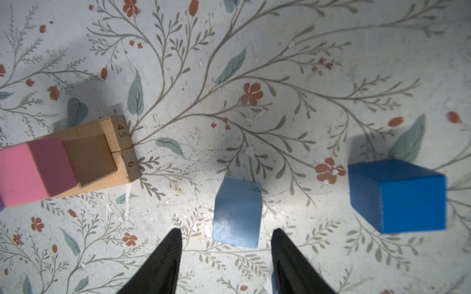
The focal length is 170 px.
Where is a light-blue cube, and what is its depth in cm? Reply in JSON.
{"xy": [238, 203], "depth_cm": 10.0}
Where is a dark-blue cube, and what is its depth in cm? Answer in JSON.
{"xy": [398, 192], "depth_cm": 8.6}
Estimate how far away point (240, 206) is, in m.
0.100
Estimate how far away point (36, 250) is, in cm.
17.5
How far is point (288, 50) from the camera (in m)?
0.110
